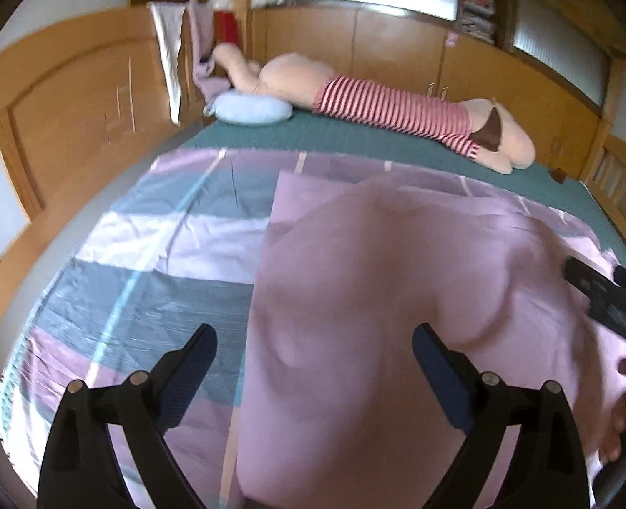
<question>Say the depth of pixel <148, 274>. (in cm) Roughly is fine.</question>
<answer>32 centimetres</answer>
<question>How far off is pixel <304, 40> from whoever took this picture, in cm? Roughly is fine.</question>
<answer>82 centimetres</answer>
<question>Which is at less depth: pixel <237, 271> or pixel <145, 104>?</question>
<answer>Pixel <237, 271></answer>
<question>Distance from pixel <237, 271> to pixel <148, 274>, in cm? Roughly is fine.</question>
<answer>14 centimetres</answer>
